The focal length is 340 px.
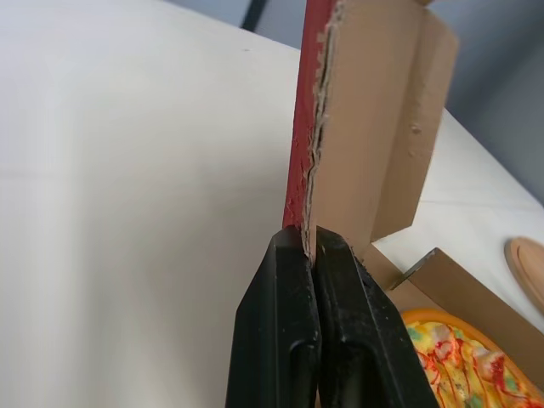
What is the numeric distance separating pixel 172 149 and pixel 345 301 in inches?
11.12

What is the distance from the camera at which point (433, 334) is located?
25.8 cm

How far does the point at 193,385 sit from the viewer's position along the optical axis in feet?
0.606

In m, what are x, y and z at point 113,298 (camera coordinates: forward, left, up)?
(0.198, 0.097, -0.056)

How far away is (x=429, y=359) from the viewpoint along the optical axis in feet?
0.793

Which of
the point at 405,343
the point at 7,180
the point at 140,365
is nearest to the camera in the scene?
the point at 405,343

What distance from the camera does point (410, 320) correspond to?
0.845ft

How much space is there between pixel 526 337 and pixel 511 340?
1.3 cm

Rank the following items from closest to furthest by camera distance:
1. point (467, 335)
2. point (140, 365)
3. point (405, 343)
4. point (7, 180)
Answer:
1. point (405, 343)
2. point (140, 365)
3. point (7, 180)
4. point (467, 335)

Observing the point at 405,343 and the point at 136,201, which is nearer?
the point at 405,343

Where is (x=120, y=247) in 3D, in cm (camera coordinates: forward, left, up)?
(22.2, 10.4, -2.9)

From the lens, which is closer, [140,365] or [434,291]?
[140,365]

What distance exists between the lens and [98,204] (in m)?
0.238

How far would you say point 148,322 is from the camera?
7.76 inches

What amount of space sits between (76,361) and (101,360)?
1.2cm

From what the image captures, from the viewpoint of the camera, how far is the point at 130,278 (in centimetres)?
21.0

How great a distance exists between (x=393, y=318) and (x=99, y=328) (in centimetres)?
17.8

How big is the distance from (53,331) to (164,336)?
0.189 feet

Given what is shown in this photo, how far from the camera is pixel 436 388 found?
23.1 cm

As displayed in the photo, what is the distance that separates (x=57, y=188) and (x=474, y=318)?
1.198 ft

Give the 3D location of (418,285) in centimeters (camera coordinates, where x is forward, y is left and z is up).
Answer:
(31.1, -13.4, -7.5)

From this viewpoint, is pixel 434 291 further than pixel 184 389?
Yes

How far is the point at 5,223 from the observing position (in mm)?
200
